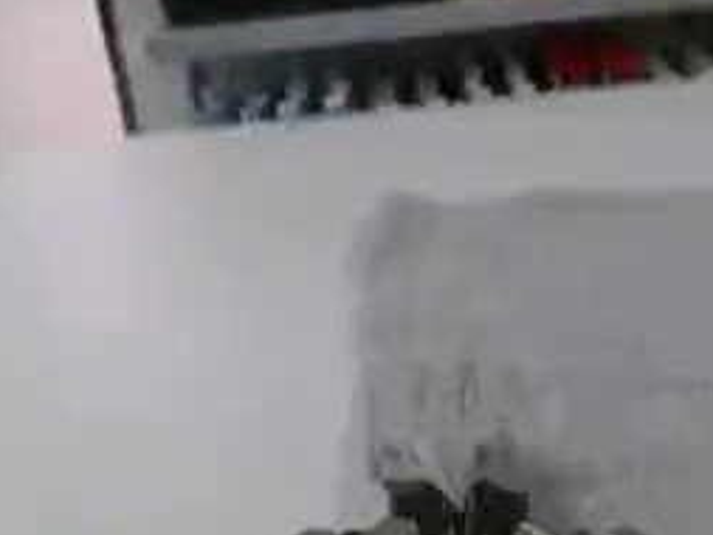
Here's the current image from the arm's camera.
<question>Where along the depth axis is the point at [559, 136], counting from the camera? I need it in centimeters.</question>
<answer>Somewhere near 59 cm.</answer>
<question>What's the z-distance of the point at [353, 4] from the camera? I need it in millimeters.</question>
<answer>Somewhere near 1373 mm.</answer>
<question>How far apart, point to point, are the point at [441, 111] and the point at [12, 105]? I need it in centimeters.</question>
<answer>Looks like 170 cm.</answer>
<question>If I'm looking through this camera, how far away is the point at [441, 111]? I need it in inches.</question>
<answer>26 in or so.</answer>
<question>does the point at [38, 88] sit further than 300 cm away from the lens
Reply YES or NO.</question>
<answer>NO</answer>
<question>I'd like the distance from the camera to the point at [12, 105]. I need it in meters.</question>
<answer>The camera is 2.12 m from the point at [12, 105].</answer>
